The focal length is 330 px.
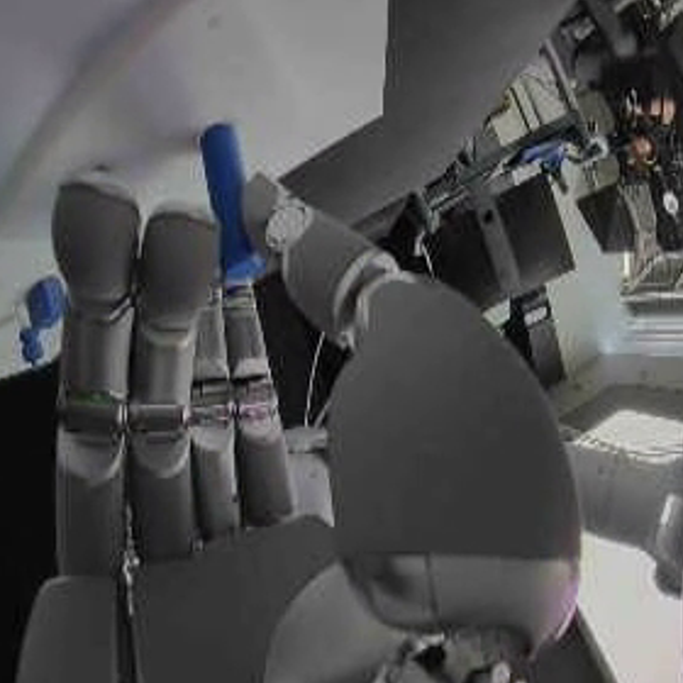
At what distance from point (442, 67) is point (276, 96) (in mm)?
123

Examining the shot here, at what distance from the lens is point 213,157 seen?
0.358 ft

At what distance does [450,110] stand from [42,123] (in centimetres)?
29.9

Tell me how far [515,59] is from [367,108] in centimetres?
14.7

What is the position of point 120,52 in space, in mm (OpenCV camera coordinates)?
(-55, -60, 59)

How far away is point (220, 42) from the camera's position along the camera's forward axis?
0.259 ft

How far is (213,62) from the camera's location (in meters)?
0.084

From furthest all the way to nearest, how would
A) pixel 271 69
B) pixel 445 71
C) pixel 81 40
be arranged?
pixel 445 71, pixel 271 69, pixel 81 40

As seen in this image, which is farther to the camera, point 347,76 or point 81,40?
point 347,76

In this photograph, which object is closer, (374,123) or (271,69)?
(271,69)

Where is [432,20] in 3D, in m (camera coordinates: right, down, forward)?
(0.049, -0.123, 0.130)

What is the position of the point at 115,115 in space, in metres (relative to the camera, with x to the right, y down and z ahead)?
(-0.066, -0.055, 0.075)

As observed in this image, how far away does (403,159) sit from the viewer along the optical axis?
0.351m

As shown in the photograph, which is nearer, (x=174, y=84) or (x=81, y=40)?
(x=81, y=40)

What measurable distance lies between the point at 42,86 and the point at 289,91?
0.317ft

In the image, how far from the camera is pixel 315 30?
0.324 ft

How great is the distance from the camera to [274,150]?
168mm

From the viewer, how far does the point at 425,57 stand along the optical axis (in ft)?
0.527

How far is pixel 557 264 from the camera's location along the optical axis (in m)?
1.007

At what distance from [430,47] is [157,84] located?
0.147 meters

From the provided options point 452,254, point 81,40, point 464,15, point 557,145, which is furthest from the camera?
point 452,254

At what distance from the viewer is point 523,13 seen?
14.8 centimetres

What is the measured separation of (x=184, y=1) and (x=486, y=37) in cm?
18.7
